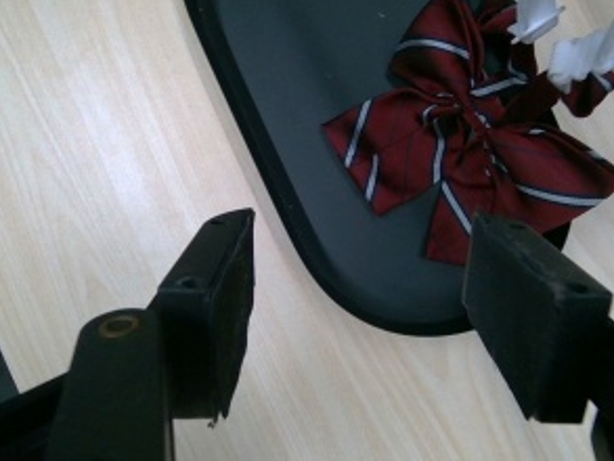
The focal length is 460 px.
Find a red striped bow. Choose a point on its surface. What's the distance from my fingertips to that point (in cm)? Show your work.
Where the fingertips would meet: pixel (351, 244), depth ≈ 11.2 cm
Red striped bow: pixel (439, 133), depth ≈ 25.6 cm
Forward = object depth - fingertip depth = 25.6 - 11.2 = 14.4 cm
Right of the fingertips ≈ 6.1 cm
Down from the fingertips ≈ -5.2 cm
Distance = √(forward² + right² + down²) = √(14.4² + 6.1² + (-5.2)²) = 16.5 cm
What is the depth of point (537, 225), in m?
0.22
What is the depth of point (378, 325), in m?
0.26
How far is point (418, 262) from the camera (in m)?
0.27
